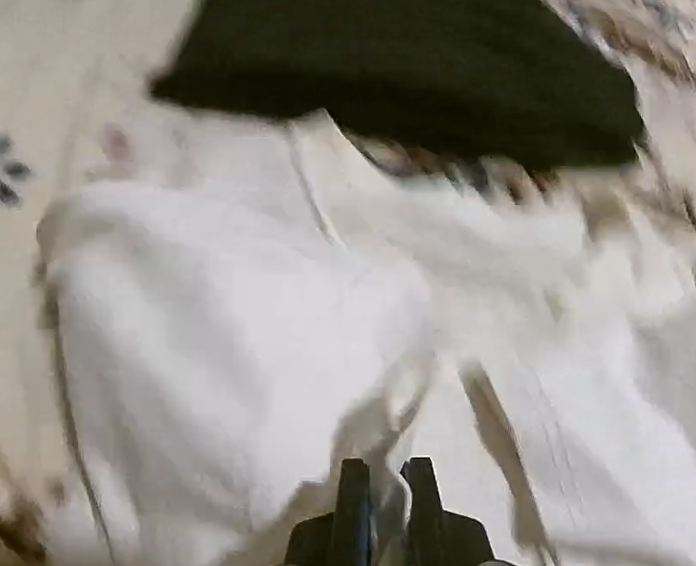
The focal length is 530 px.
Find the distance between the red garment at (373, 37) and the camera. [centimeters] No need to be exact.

No red garment in this image.

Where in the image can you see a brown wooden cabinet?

Brown wooden cabinet not visible.

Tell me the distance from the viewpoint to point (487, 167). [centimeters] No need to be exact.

30

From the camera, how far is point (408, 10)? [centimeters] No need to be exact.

32

